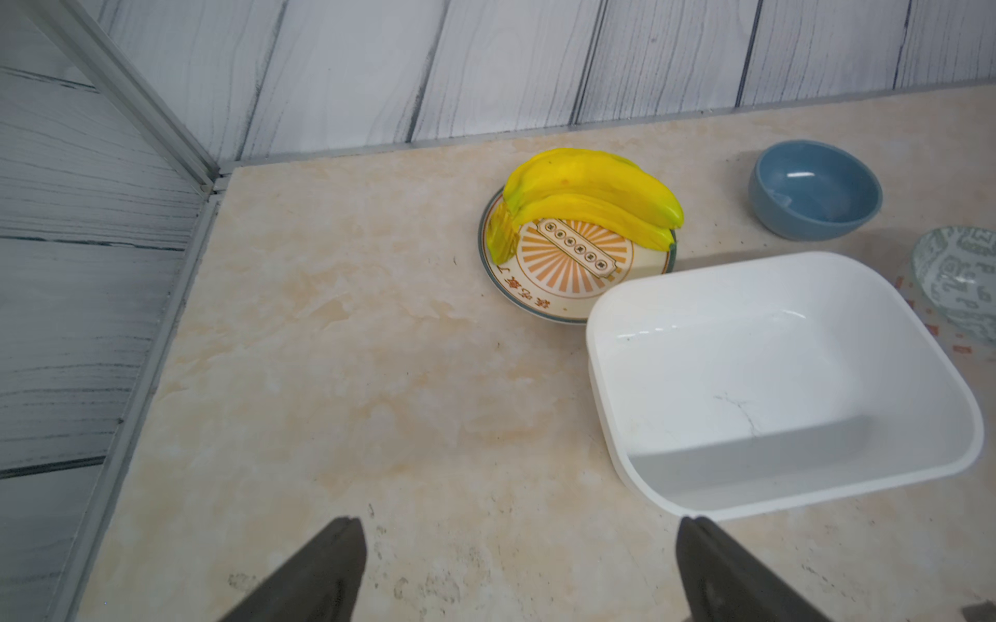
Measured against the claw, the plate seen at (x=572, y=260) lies right.
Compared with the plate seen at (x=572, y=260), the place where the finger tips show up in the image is lower.
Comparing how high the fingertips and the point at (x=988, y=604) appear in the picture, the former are higher.
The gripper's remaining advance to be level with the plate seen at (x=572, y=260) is 28.3 cm.
